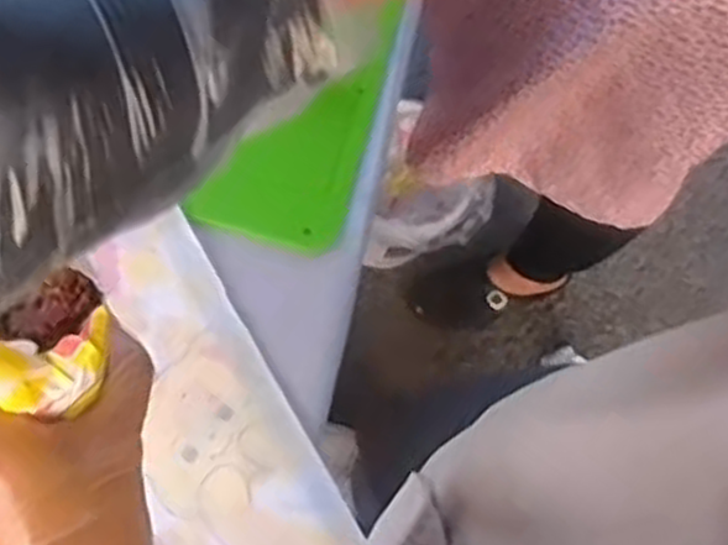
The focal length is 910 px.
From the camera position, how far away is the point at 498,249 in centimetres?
145.3

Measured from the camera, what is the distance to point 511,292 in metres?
1.443

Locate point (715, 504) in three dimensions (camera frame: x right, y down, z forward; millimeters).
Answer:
(91, 60, 285)

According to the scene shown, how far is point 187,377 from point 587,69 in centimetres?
44.4

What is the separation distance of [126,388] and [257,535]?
0.253 meters

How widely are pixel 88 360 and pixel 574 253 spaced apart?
3.832ft

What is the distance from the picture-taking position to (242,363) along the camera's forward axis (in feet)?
1.831

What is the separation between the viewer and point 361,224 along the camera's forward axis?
1.997 feet

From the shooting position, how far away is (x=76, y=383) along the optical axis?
269mm

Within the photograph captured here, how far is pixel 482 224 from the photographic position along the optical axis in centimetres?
138.0

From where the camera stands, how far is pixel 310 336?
58.3 cm

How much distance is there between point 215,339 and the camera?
558 millimetres

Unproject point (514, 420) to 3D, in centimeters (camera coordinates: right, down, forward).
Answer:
(5.2, 5.2, 36.2)

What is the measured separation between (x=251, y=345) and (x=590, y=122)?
18.82 inches

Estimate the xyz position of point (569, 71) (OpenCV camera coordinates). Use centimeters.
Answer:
(16.8, -17.2, 79.4)

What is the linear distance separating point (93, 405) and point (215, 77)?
0.155m

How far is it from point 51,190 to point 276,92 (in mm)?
51

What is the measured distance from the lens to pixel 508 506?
373 mm
